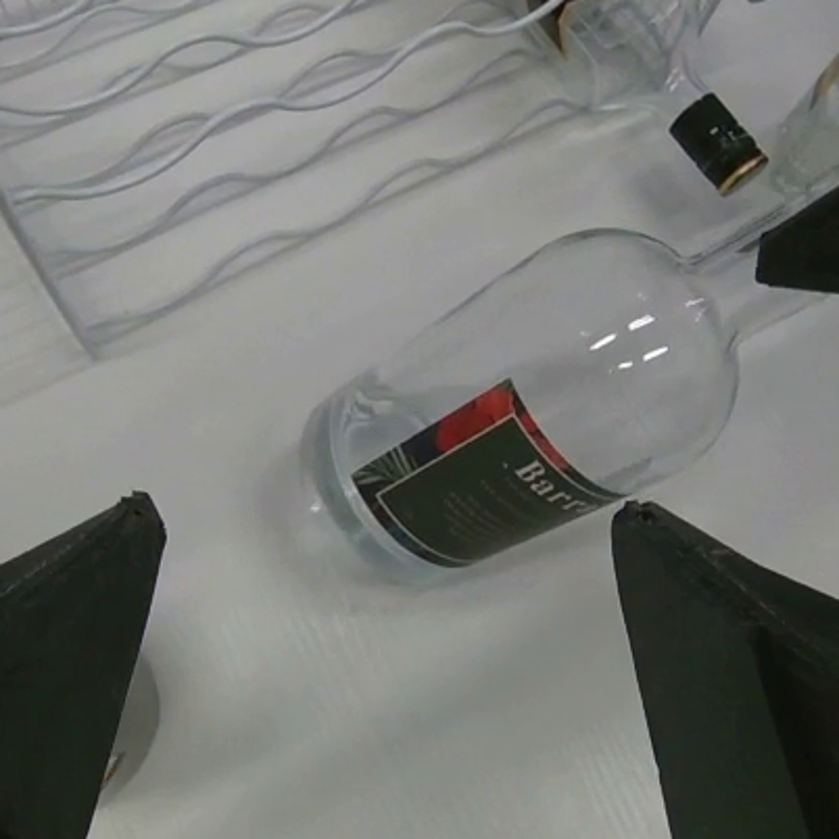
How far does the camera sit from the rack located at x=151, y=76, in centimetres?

44.3 cm

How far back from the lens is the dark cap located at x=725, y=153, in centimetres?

41.7 cm

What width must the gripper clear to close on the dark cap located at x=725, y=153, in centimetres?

2.7 cm

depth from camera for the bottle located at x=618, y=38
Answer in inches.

18.1 in

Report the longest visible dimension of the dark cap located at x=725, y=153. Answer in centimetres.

4.8 cm

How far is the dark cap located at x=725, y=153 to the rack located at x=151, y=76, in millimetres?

308 mm

